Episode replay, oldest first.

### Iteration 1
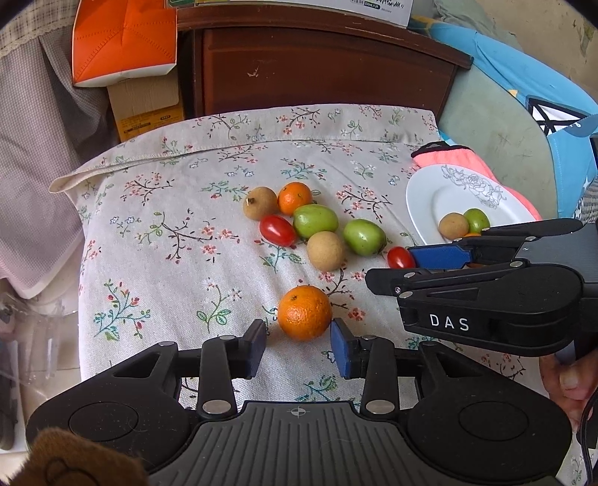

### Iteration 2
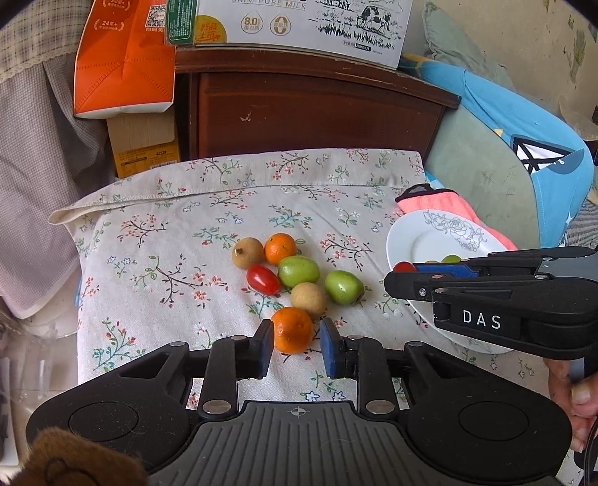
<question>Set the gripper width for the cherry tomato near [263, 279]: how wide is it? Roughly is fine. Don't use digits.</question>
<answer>Two centimetres</answer>
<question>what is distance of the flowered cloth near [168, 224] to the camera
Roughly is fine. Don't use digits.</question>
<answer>Twenty-eight centimetres</answer>
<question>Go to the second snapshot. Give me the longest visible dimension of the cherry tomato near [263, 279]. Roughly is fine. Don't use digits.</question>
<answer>Three centimetres</answer>
